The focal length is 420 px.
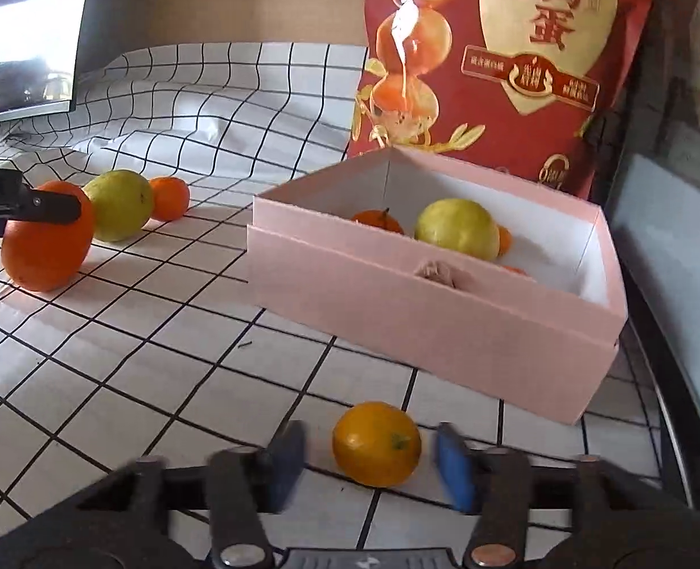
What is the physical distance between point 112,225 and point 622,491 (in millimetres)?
342

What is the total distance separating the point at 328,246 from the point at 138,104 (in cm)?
49.0

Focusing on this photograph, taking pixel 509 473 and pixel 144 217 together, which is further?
pixel 144 217

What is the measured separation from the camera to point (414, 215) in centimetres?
38.3

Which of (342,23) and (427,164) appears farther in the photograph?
(342,23)

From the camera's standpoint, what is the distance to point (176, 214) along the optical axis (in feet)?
1.156

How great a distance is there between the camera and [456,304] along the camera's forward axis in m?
0.193

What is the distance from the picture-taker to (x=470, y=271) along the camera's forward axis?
18.5 cm

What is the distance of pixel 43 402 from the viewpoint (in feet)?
0.548

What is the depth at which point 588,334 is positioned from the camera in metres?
0.169

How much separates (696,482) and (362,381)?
16.8 centimetres

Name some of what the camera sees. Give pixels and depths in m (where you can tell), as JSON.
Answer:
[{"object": "pink box", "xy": [420, 300], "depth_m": 0.200}, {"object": "checked cloth", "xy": [136, 374], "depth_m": 0.194}, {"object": "mandarin", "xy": [378, 220]}, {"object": "dark monitor", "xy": [5, 32]}, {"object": "green fruit", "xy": [457, 229], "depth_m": 0.263}, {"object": "small orange", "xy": [374, 445], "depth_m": 0.132}]

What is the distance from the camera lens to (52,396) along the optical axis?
172 millimetres

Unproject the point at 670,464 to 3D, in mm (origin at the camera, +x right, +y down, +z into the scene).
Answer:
(152, 81, 145)

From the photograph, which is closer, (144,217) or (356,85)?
(144,217)

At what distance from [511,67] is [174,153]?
38.6cm

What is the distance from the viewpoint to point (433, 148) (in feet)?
1.209

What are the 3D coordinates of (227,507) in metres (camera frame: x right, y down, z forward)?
(-0.023, 0.040, 0.068)
